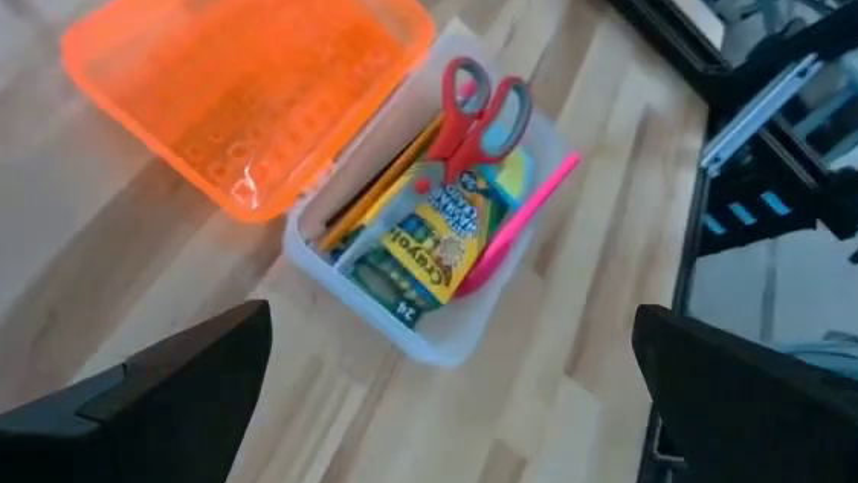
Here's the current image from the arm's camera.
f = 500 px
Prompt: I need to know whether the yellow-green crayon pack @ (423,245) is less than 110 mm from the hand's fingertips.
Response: no

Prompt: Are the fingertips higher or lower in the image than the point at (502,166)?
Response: lower

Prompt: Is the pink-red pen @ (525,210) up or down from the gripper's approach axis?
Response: down

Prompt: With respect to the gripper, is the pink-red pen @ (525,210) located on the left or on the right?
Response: right

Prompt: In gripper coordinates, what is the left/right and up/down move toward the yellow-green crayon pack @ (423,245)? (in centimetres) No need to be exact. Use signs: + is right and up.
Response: -1, -5

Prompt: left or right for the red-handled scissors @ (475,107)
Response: right

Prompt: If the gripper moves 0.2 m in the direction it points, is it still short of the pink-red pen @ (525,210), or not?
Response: yes

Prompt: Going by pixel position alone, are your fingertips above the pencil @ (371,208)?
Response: no

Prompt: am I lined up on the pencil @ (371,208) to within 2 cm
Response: no

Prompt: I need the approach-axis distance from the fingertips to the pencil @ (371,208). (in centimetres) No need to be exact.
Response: 20

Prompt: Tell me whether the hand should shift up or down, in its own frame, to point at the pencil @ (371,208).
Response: down

